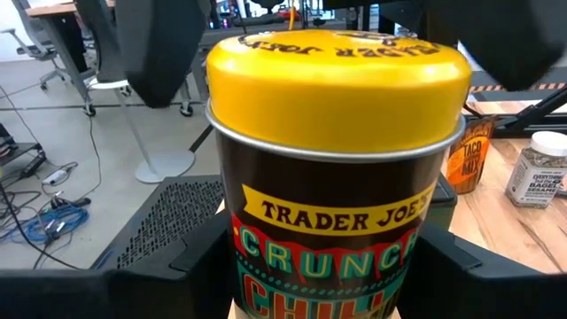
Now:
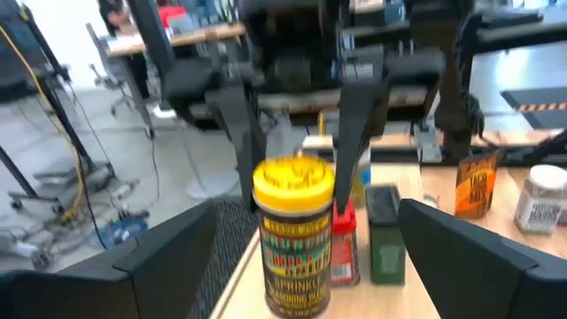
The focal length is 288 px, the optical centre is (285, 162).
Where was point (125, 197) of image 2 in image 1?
[59, 183]
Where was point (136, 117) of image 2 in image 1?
[72, 92]
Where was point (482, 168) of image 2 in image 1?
[477, 135]
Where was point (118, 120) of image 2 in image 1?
[49, 96]
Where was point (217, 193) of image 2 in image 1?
[169, 175]
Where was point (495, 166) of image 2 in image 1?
[490, 133]
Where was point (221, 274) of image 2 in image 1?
hidden
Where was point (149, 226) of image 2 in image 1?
[91, 215]
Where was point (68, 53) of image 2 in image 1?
out of view
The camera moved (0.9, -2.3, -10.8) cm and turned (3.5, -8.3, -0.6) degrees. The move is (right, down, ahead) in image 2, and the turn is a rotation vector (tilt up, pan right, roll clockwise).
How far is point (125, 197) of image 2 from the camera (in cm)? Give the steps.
Match in image 1: (59, 183)
Lens distortion: small
Without the rotation = (59, 183) rotated by (-3.5, 8.3, 0.6) degrees = (119, 196)
Disparity in x = 119 - 125 = -6 px, too small to triangulate
Depth ~ 235.2 cm
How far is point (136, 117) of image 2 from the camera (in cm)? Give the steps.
Match in image 1: (72, 92)
Lens distortion: small
Without the rotation = (72, 92) rotated by (-3.5, 8.3, 0.6) degrees = (133, 114)
Disparity in x = 133 - 136 = -3 px, too small to triangulate
Depth ~ 410.9 cm
